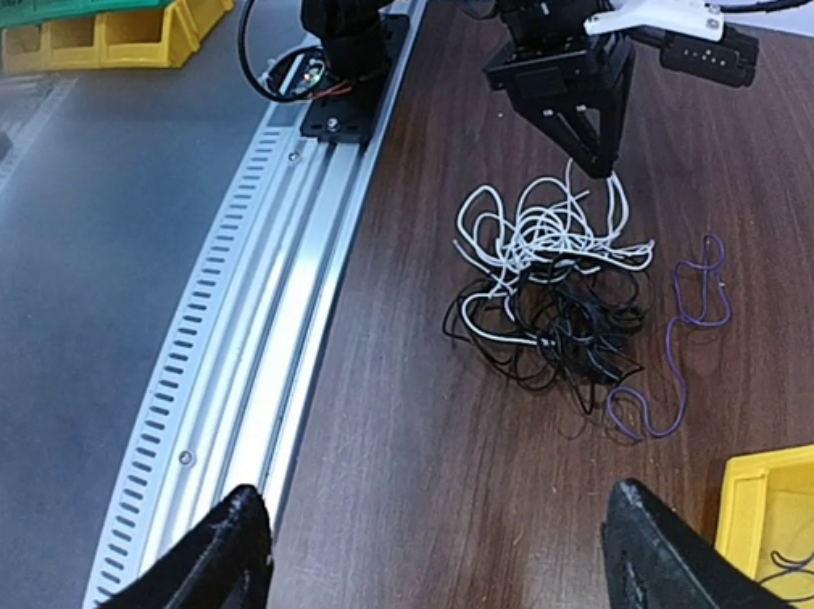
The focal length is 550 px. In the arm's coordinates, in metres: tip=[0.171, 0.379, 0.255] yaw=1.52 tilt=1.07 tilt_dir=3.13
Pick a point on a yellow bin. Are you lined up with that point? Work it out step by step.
Yellow bin: at (777, 493)
Going straight down, the gripper lands at: (464, 562)
Error right in the picture ≈ 0.208 m
Error up in the picture ≈ 0.016 m
Picture right, in the arm's axes = (cos(yaw), sin(yaw)) = (cos(1.52), sin(1.52)) = (0.051, 0.999)
Picture up, in the arm's axes = (-sin(yaw), cos(yaw)) = (-0.999, 0.051)
Move = error right × picture right + error up × picture up = 0.208 × (0.051, 0.999) + 0.016 × (-0.999, 0.051) = (-0.005, 0.209) m
Goal = tip + move = (0.171, 0.379) + (-0.005, 0.209) = (0.166, 0.588) m
Distance to move = √((-0.005)² + 0.209²) = 0.209 m
Lined up (within 0.02 m)? 0.209 ≥ 0.02, so no
